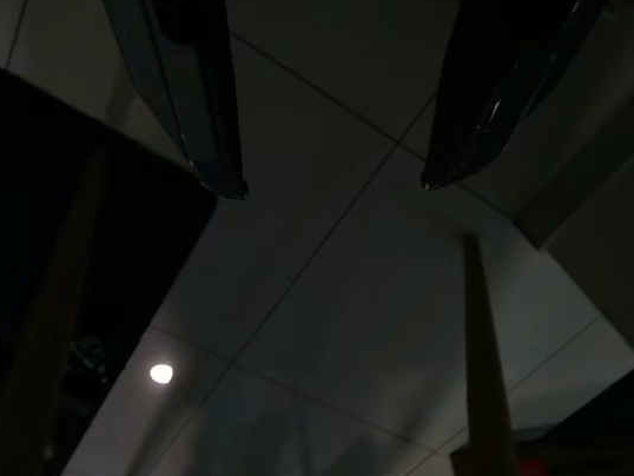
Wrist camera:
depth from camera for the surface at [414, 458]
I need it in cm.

It's roughly 121.5 centimeters from the lens.

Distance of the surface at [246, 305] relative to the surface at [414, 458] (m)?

My estimate is 0.644 meters.

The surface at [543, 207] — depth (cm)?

86.3 centimeters, roughly.

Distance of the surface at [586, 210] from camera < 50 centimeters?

no

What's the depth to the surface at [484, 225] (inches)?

Around 35.5 inches.

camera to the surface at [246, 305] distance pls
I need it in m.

The depth is 0.967 meters.

